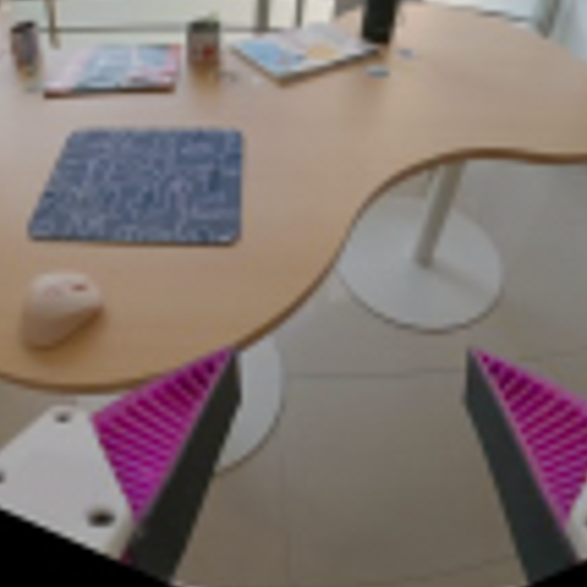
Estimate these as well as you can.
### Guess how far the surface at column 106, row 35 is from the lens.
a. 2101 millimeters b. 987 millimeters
a

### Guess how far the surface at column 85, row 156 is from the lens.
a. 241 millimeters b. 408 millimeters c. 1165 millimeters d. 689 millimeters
d

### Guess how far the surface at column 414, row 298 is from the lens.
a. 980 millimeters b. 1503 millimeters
b

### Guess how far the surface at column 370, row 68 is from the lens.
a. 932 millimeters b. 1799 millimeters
a

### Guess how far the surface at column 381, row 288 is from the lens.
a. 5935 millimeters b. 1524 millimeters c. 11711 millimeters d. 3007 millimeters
b

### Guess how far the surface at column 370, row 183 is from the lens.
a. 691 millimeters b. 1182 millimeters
a

